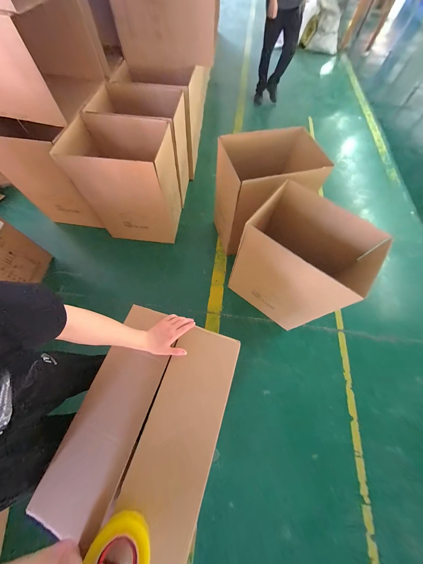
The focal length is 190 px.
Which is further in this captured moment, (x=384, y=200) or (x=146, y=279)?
(x=384, y=200)

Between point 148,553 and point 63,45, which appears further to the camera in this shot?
point 63,45

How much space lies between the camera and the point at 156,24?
1.400 m

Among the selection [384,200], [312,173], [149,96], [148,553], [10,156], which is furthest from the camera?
[384,200]

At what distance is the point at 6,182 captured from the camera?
1.761m

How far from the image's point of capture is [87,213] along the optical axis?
1.521 metres

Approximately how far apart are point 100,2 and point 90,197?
3.987 feet

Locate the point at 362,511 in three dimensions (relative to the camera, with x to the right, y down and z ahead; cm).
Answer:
(91.6, 139.6, 113.6)

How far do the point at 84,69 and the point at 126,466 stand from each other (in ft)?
7.210

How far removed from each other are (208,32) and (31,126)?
1.499 metres

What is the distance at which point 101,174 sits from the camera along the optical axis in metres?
1.105

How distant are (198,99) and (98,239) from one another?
1.498 m

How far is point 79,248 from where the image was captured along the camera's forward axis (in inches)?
64.74

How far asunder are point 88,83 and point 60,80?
0.585 feet

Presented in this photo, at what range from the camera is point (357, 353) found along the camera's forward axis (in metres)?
1.430

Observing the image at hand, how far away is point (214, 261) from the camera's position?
1627 millimetres

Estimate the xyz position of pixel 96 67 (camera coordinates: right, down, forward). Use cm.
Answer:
(-80.0, -149.8, 130.2)

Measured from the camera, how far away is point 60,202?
1430 millimetres

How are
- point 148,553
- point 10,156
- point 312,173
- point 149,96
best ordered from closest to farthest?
1. point 148,553
2. point 312,173
3. point 10,156
4. point 149,96

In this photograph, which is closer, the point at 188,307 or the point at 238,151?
the point at 238,151

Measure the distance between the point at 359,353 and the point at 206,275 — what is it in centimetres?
132.9

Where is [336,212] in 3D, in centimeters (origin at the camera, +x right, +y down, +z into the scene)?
(64.4, -35.7, 96.3)

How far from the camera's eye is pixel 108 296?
155.8 cm
